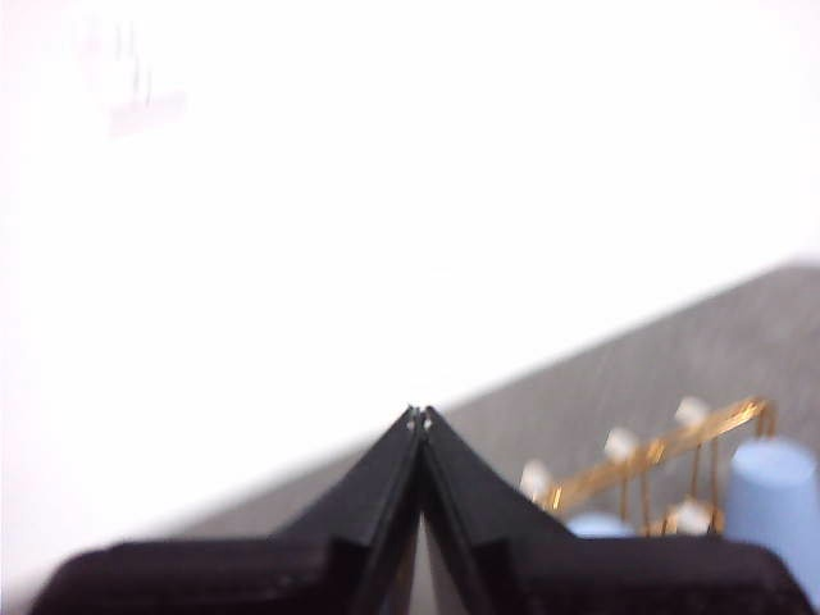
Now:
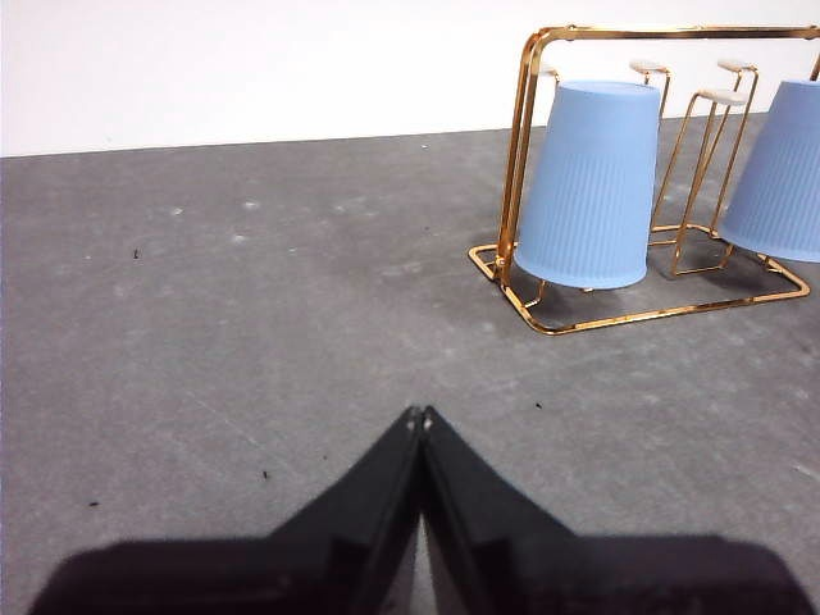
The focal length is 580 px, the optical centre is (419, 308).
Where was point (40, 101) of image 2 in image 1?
[127, 500]
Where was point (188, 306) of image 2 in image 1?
out of view
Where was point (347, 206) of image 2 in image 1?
hidden
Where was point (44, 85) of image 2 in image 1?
[128, 487]
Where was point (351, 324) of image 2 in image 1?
out of view
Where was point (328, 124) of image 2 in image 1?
[358, 431]
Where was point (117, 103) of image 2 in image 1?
[188, 479]
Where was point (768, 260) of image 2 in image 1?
hidden
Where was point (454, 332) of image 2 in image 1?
out of view
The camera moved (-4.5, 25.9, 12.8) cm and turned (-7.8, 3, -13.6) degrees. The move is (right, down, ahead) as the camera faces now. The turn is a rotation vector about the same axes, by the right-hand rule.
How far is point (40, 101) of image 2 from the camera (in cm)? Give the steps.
Same point in image 1: (127, 500)
Lens distortion: small
Without the rotation = (127, 500) rotated by (7.8, -3, 13.6) degrees = (68, 344)
Disparity in y = 344 - 101 = 243 px
Pixels from centre = 344 - 308 = 36 px
Depth = (focal length * move down - pixels from centre * move ahead) / disparity = (580 * 25.9 - 36 * 12.8) / 243 = (15022 - 460.8) / 243 = 14561.2 / 243 = 59.9 cm
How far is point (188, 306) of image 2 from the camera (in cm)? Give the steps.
Same point in image 1: out of view, so can't triangulate
Depth by eye ≈ 38.3 cm
